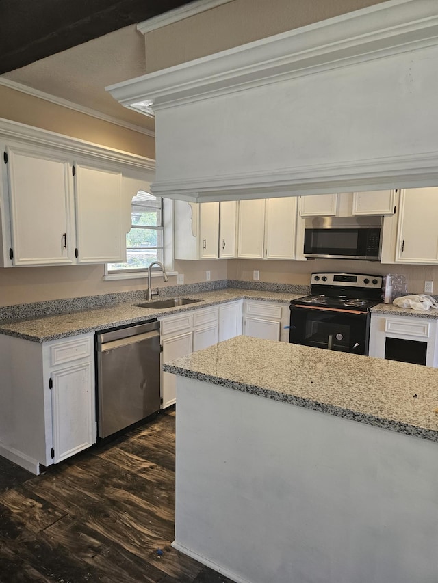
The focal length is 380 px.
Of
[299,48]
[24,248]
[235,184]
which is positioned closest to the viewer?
[299,48]

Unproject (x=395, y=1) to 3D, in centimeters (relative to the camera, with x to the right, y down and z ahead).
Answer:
(52, -85, 112)

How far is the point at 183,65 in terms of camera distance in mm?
1519

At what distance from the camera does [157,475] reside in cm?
257

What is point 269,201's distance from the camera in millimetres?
4293

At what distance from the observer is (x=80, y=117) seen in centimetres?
319

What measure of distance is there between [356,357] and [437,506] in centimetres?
79

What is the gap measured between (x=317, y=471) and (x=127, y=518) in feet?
4.13

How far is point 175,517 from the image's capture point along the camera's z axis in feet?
6.38

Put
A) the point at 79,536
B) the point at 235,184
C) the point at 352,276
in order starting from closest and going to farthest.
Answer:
the point at 235,184 → the point at 79,536 → the point at 352,276

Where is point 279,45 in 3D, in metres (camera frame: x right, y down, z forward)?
(0.21, -0.86, 1.33)

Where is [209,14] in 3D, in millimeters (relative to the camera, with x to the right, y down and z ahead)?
(-39, -1157, 1601)

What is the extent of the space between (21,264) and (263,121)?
1902 mm

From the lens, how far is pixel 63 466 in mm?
2656

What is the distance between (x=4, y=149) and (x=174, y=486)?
2.40m

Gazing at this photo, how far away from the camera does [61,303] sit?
3.16 m

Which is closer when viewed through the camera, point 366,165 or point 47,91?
point 366,165

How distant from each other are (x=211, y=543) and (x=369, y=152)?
1.83 meters

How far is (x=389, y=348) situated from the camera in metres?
3.48

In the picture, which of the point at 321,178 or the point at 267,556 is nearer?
the point at 321,178

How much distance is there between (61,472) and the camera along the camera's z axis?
8.50 feet

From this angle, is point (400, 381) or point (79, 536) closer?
point (400, 381)

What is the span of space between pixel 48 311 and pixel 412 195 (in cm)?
330
